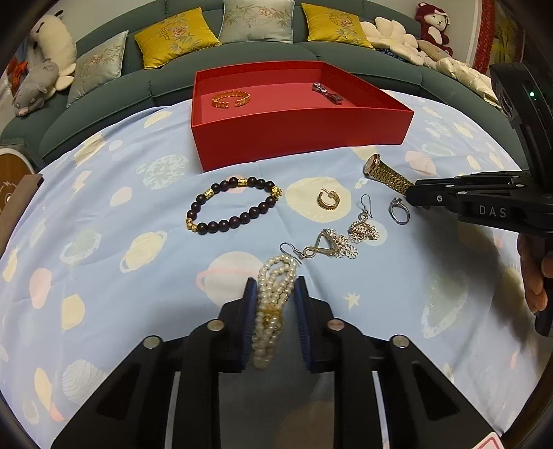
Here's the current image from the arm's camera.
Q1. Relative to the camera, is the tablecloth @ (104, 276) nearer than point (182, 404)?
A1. No.

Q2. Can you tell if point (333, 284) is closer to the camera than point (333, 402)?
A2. No.

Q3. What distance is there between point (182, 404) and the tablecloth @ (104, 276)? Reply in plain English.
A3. Best guess: 0.139 meters.

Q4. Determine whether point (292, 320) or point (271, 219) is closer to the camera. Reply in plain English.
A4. Pretty sure it's point (292, 320).

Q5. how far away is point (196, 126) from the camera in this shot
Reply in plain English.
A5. Looks like 0.143 meters.

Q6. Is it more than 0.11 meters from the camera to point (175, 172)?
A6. Yes.

